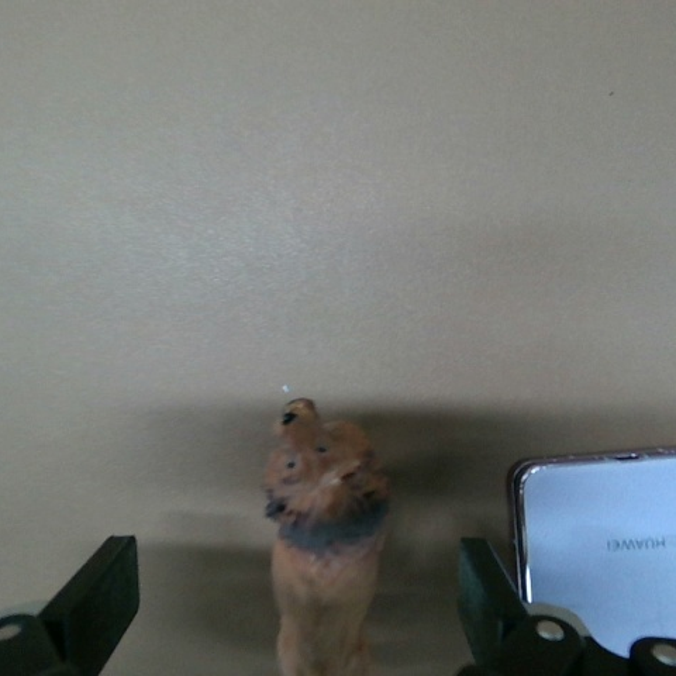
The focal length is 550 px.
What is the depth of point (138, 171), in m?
0.197
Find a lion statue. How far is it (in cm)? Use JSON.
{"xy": [326, 565], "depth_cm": 14.3}
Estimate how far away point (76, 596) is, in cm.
11.8
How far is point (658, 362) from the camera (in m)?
0.201
